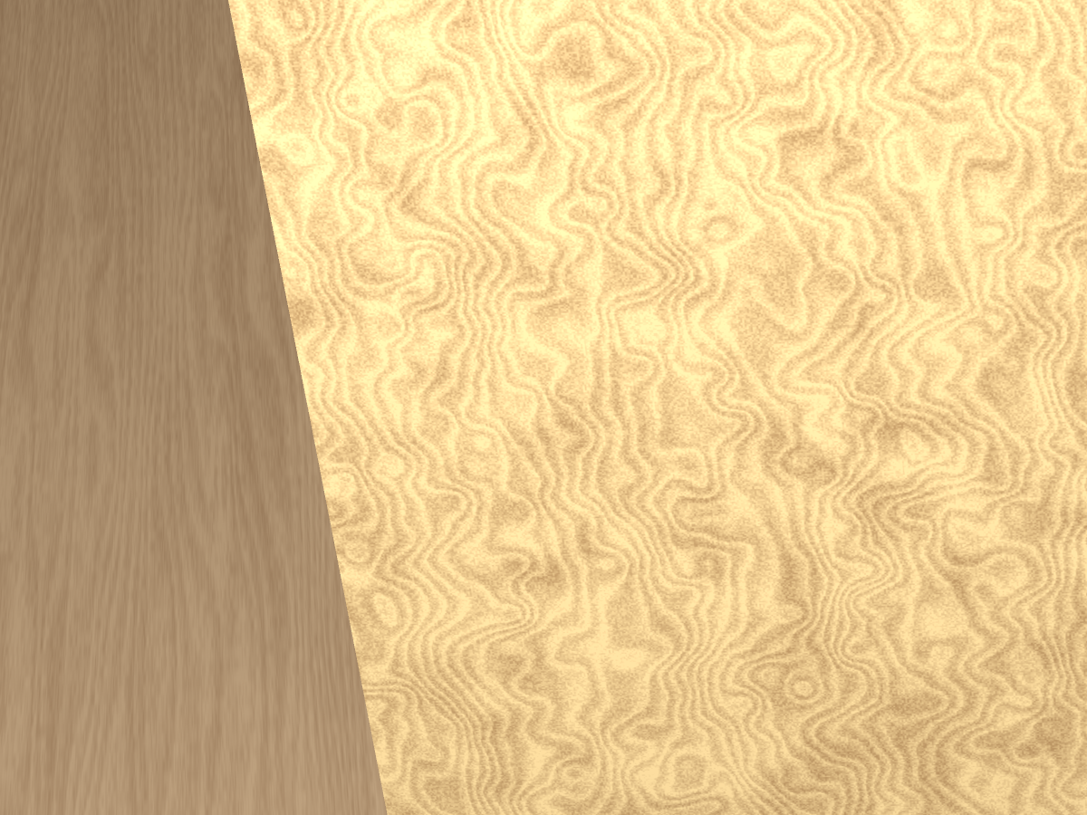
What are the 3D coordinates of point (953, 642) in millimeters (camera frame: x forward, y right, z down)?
(682, 81, 47)

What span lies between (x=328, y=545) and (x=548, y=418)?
1.836 feet

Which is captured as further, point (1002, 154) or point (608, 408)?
point (608, 408)

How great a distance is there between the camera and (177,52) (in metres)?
1.523

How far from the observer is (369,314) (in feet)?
2.133

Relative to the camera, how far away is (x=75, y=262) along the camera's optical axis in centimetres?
138.8

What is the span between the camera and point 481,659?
69.7 centimetres

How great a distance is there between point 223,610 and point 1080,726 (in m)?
0.544

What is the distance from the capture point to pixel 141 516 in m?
1.240

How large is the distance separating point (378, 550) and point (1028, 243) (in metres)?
0.146

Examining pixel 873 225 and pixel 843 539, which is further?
pixel 843 539

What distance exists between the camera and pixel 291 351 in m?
1.316

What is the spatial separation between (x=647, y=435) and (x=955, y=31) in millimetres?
106

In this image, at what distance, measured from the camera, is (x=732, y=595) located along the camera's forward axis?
0.681m

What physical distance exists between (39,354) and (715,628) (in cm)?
69.2

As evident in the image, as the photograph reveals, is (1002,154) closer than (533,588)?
Yes

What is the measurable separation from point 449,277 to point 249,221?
76.3cm

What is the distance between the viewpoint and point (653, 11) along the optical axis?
0.606 meters

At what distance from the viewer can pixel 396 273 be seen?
2.113 feet

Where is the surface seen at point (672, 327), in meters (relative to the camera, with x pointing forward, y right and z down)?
(0.645, 0.024, -0.015)

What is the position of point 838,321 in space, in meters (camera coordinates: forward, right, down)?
(0.640, 0.055, -0.016)
